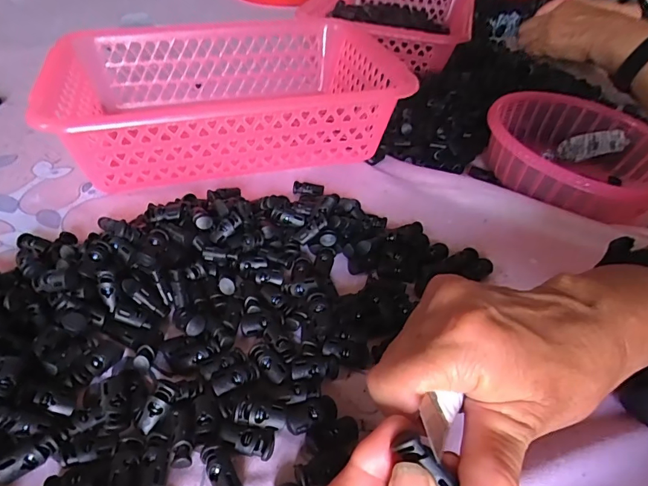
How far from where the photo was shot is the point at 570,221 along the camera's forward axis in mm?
378

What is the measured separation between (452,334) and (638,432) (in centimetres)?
15.4

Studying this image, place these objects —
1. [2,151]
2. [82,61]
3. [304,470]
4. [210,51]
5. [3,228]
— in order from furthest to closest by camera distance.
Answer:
[210,51] → [82,61] → [2,151] → [3,228] → [304,470]

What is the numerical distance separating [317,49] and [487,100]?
0.636 feet

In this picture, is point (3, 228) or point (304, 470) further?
point (3, 228)

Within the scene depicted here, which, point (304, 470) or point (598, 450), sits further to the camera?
point (598, 450)

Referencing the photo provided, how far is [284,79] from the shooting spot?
1.626 ft

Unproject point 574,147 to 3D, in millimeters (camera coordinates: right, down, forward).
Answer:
(248, -94, 467)

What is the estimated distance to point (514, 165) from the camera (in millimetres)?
391

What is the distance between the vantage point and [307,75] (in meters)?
0.51

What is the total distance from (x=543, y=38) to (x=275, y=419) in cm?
62.7

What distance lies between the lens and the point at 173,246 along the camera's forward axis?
292 mm

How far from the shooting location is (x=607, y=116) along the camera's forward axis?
0.46m

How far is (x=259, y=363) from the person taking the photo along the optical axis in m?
0.24

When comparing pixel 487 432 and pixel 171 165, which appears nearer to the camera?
pixel 487 432

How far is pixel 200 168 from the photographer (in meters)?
0.36

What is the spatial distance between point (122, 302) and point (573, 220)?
356 millimetres

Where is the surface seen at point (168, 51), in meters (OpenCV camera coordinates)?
(-0.164, -0.198, 0.458)

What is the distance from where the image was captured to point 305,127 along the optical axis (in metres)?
0.36

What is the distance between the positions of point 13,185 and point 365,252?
30.2 cm

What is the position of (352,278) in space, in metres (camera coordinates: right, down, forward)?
(0.020, 0.027, 0.319)

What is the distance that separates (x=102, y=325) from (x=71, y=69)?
28.6 cm

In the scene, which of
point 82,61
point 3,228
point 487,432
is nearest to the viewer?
point 487,432
